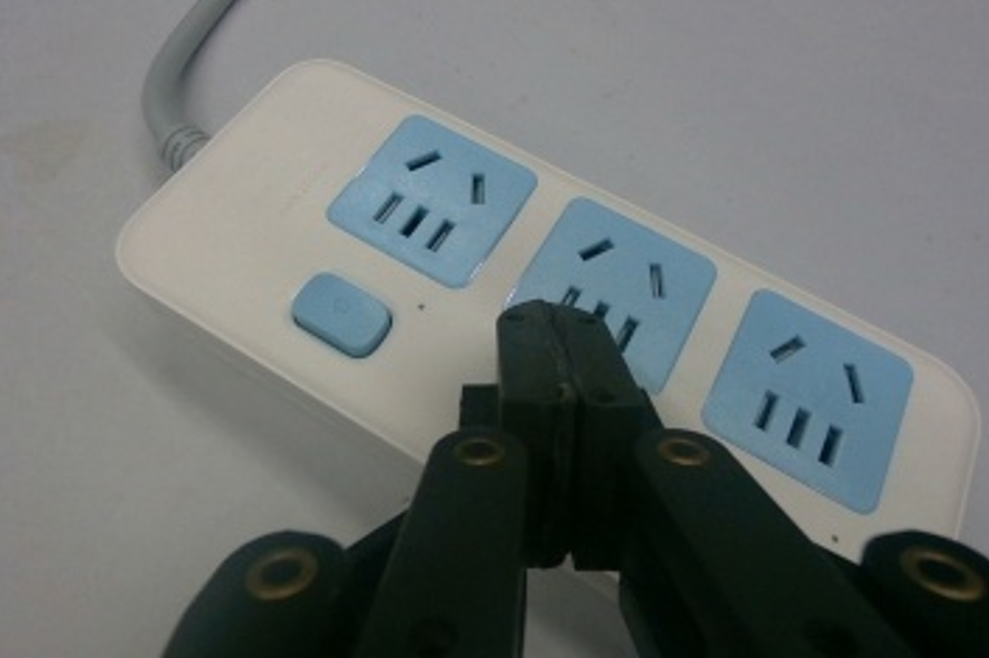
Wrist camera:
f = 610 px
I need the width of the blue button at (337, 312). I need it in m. 0.011 m
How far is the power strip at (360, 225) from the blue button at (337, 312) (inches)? 0.8 in
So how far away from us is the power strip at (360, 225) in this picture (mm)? 125 mm
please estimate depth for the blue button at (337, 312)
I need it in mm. 115 mm
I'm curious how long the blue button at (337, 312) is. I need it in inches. 0.7 in
